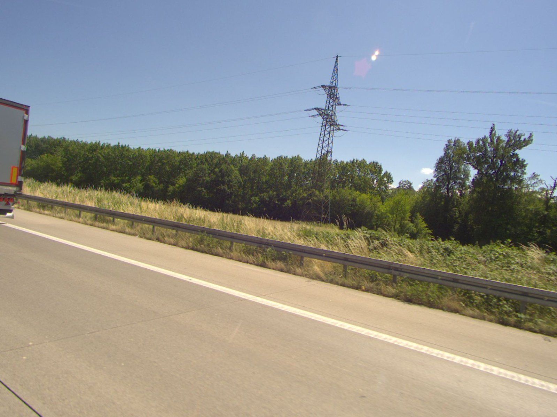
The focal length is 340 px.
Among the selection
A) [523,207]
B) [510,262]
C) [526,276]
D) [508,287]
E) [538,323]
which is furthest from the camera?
[523,207]

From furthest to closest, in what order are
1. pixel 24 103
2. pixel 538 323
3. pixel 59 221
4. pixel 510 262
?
pixel 59 221
pixel 24 103
pixel 510 262
pixel 538 323

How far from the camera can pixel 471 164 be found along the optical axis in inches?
3074

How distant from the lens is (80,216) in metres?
16.1

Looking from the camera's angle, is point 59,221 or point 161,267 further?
point 59,221

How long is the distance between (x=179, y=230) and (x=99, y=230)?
10.7 ft

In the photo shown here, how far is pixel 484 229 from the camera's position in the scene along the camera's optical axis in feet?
248

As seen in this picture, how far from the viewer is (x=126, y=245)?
1029 cm

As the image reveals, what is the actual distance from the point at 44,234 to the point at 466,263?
12275mm

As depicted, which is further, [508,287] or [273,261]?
[273,261]

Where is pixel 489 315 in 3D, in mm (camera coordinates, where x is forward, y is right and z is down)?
(6905, 4335, 2122)

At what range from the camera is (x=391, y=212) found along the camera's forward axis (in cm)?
7842

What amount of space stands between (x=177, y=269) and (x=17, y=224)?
7.20m

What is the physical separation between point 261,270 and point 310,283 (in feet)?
5.16

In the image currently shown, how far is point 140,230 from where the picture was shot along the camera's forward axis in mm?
13405

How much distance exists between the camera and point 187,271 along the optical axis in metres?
7.66

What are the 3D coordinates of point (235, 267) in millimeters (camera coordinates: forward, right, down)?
(9021, -1138, 1495)

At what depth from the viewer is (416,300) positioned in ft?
24.9

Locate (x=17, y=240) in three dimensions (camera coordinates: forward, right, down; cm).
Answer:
(865, -647, 79)

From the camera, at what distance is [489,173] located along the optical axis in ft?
252

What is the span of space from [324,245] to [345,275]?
5.39 feet

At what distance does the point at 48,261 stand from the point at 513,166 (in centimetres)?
8564

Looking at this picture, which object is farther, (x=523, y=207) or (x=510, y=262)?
(x=523, y=207)
